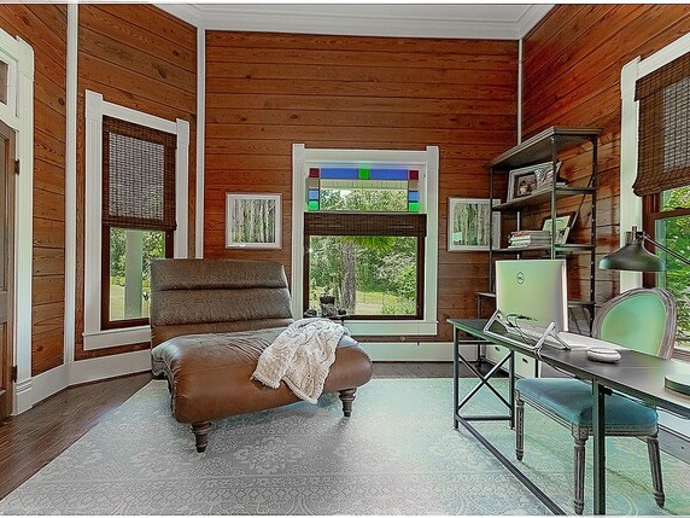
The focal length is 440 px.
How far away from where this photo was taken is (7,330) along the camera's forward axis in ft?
9.46

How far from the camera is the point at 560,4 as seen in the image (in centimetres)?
381

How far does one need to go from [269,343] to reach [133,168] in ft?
7.49

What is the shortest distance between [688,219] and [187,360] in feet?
9.76

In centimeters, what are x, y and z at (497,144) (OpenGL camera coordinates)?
(160, 120, -457)

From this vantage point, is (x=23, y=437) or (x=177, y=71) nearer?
(x=23, y=437)

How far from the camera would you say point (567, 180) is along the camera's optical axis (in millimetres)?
3630

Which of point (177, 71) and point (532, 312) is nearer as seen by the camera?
point (532, 312)

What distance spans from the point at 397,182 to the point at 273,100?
152 centimetres

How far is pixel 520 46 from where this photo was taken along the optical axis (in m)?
4.54

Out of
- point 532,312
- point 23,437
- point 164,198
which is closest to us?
point 532,312

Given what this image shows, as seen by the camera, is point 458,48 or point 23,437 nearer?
point 23,437

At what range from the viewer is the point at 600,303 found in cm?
327

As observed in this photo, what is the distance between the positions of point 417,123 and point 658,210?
7.90ft

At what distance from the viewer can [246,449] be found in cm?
239

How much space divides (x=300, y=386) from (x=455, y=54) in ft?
12.3

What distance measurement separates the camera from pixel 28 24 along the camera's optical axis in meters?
3.05

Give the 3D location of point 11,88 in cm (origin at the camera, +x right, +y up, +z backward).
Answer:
(-225, 115, -293)

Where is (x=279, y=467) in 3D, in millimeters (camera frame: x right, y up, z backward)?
(-330, -1046, -2185)

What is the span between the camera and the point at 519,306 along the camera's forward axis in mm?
2147

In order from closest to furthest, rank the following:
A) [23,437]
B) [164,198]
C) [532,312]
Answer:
[532,312], [23,437], [164,198]

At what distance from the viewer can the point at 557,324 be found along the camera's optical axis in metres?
1.91

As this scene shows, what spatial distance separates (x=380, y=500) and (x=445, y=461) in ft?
1.70
